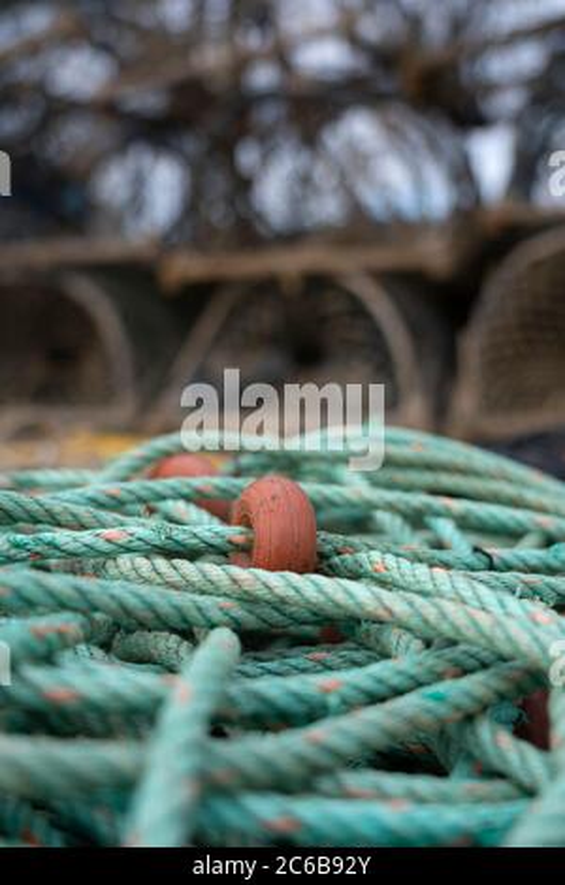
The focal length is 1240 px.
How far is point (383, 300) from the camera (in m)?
1.86
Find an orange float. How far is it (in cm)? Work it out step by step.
Position in the image: (277, 526)
Edge pixels: (260, 479), (292, 571)
Size in pixels = √((292 - 260)² + (571 - 479)²) = 97 px
Physical size ≈ 7.3 cm
Depth = focal length × physical size / size in pixels = 1240 × 7.3 / 97 = 93.3 cm
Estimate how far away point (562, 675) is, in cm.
86.6
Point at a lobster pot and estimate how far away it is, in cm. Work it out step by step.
Position in the image: (317, 343)
Edge pixels: (185, 343), (445, 339)
Size in pixels = √((445 - 185)² + (343 - 339)²) = 260 px
Physical size ≈ 43.4 cm
Depth = focal length × physical size / size in pixels = 1240 × 43.4 / 260 = 207.0 cm
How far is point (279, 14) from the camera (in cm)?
199.3
